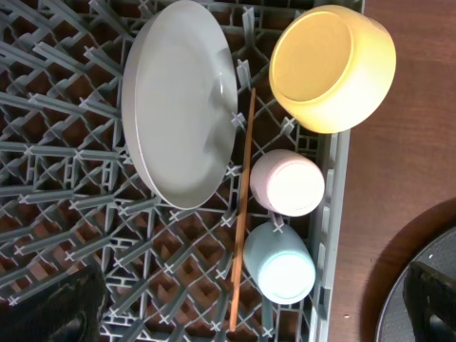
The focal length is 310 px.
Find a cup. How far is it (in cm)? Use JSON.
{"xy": [278, 261], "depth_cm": 29.5}
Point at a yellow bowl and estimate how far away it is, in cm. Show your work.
Position in the image: (333, 57)
Endpoints: (290, 113), (375, 21)
Span in the image = √((375 - 290)² + (113 - 21)²) = 125 px
Actual span ≈ 10.5 cm
Depth = focal length · actual span / span in the image = 310 · 10.5 / 125 = 26.0 cm
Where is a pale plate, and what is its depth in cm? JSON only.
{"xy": [179, 89], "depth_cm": 29.2}
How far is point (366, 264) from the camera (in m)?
0.399
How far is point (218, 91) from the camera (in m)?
0.357
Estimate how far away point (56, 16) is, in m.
0.387
